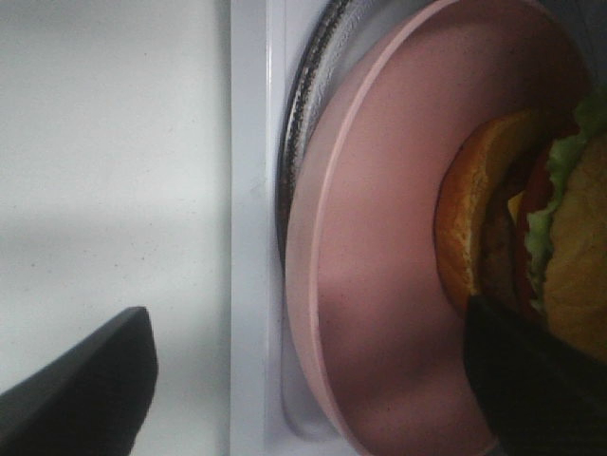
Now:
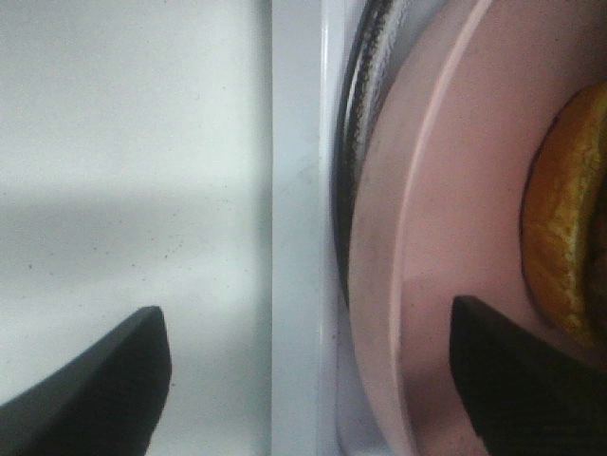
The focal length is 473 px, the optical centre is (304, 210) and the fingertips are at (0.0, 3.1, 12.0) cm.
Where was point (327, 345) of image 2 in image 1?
[274, 329]
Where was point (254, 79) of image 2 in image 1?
[218, 113]
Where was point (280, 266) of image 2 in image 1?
[236, 264]
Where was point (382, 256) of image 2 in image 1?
[303, 251]
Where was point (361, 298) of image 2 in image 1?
[294, 289]
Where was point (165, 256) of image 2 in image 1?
[142, 258]
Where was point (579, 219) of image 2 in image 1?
[472, 227]
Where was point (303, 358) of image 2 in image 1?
[255, 343]
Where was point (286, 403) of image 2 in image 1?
[242, 385]
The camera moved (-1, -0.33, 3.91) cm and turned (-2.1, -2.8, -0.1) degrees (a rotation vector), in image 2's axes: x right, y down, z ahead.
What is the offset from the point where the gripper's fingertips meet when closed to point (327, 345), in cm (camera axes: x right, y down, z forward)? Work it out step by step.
In image 1: (274, 329)
Lens distortion: small
Without the rotation = (274, 329) rotated by (2.1, 2.8, 0.1) degrees = (297, 310)
Parallax in y = 310 - 345 = -35 px
Pixels from centre = 310 - 210 = 100 px
Depth = (focal length × move down - pixels from centre × move ahead) / parallax = (473 × (-0.33) - 100 × 3.91) / (-35) = (-156.09 - 391) / (-35) = -547.09 / (-35) = 15.6 cm
Right of the camera = (x - centre x) × depth / focal length = (327 - 304) × 15.6 / 473 = 0.8 cm
Down from the camera = (y - centre y) × depth / focal length = (345 - 210) × 15.6 / 473 = 4.5 cm
Offset = (right, down, depth) - fingertips = (0.8, 4.5, 15.6) - (0.0, 3.1, 12.0) = (0.8, 1.4, 3.6) cm
Is that point where the fingertips would close? no
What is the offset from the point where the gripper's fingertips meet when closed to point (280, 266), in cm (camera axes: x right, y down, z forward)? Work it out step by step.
In image 1: (236, 264)
Lens distortion: small
Without the rotation = (236, 264) rotated by (2.1, 2.8, 0.1) degrees = (260, 246)
Parallax in x = 260 - 280 = -20 px
Pixels from centre = 260 - 304 = -44 px
Depth = (focal length × move right - pixels from centre × move ahead) / parallax = (473 × (-1) - (-44) × 3.91) / (-20) = (-473 - (-172.04)) / (-20) = -300.96 / (-20) = 15.0 cm
Right of the camera = (x - centre x) × depth / focal length = (280 - 304) × 15.0 / 473 = -0.8 cm
Down from the camera = (y - centre y) × depth / focal length = (266 - 210) × 15.0 / 473 = 1.8 cm
Offset = (right, down, depth) - fingertips = (-0.8, 1.8, 15.0) - (0.0, 3.1, 12.0) = (-0.8, -1.3, 3.0) cm
Is that point where the fingertips would close? no
